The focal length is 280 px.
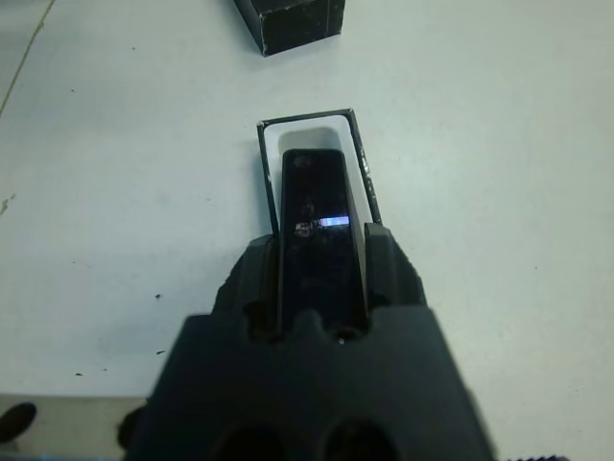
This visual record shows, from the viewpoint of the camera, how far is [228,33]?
0.17m

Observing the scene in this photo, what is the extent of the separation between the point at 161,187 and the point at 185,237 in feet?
0.10

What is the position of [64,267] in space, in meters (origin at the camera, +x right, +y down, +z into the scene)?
(-0.122, 0.010, 0.136)

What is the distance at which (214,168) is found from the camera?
15.2 cm

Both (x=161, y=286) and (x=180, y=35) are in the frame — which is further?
(x=180, y=35)

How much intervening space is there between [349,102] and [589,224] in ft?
0.49

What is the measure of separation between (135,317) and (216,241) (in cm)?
5.0

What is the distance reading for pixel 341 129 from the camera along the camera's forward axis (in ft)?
0.45

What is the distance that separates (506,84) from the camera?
0.17 m

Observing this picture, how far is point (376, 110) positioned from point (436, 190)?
0.06 metres

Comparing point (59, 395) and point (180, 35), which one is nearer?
point (59, 395)

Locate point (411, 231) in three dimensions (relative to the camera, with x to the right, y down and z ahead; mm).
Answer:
(50, -8, 149)

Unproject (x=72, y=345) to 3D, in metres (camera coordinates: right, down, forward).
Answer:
(-0.111, 0.045, 0.128)

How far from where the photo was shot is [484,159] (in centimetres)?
16.1

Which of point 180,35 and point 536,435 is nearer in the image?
point 536,435

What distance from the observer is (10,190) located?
14.3cm

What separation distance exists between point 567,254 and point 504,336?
0.06 m

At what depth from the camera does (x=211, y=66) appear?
0.17 m

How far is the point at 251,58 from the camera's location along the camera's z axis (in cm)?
17.1

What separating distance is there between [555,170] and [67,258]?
265 mm

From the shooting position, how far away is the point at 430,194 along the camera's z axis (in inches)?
6.09
